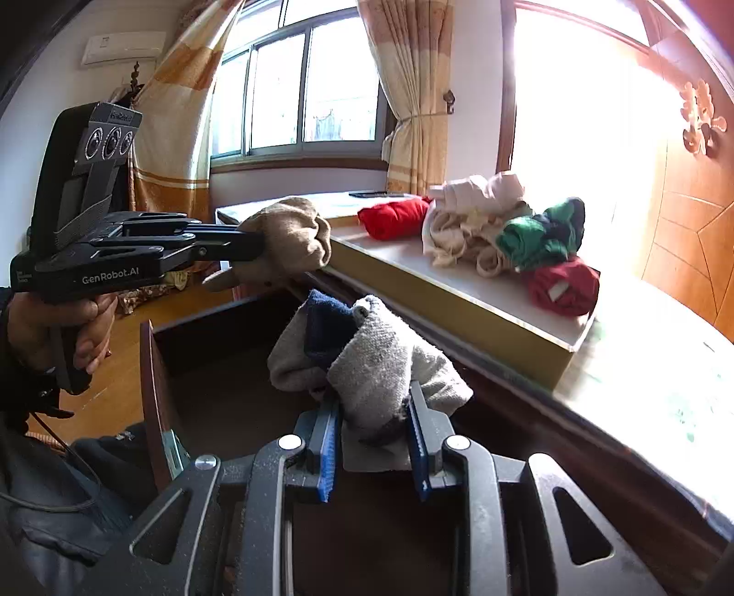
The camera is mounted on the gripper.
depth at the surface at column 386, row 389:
0.10 m
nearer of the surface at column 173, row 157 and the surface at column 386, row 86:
The surface at column 386, row 86
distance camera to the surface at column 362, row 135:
1.39 m
